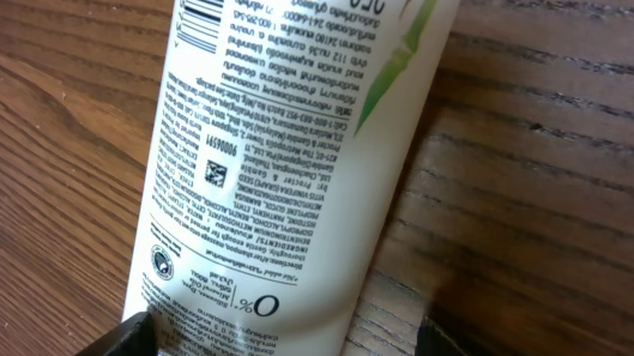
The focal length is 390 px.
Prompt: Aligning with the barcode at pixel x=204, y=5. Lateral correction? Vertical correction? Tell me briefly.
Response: Approximately 0.01 m to the left and 0.07 m up.

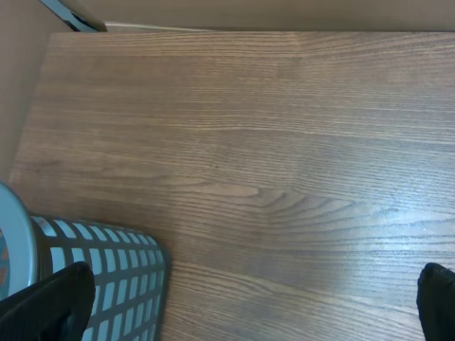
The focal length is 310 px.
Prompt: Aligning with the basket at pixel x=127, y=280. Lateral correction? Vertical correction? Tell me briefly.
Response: Approximately 0.13 m to the left and 0.17 m down.

